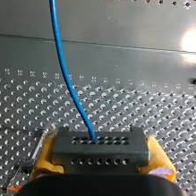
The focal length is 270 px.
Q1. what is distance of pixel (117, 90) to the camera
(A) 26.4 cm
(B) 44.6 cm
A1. (B)

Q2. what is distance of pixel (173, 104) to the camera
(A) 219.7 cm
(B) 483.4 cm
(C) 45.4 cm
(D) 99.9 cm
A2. (C)

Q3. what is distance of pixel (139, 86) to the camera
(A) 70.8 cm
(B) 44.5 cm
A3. (B)

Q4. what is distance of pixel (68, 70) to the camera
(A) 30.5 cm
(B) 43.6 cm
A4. (B)

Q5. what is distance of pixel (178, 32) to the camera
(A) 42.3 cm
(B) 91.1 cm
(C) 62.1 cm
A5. (A)

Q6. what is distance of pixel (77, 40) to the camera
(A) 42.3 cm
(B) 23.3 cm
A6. (A)

